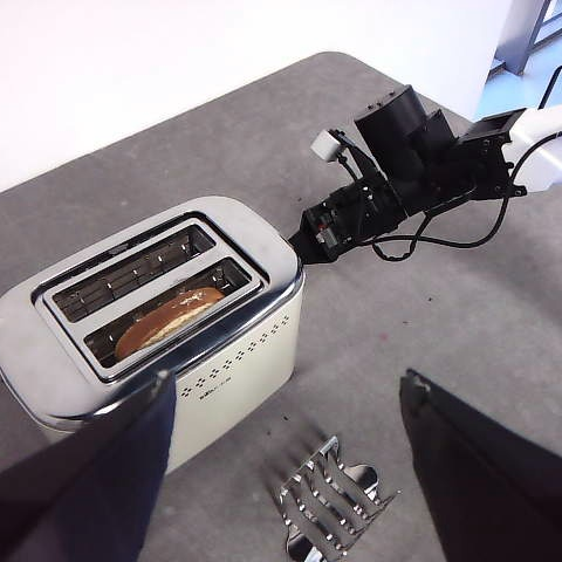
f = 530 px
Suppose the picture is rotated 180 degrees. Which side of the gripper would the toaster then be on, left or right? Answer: Right.
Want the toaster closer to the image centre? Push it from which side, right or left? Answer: Left.
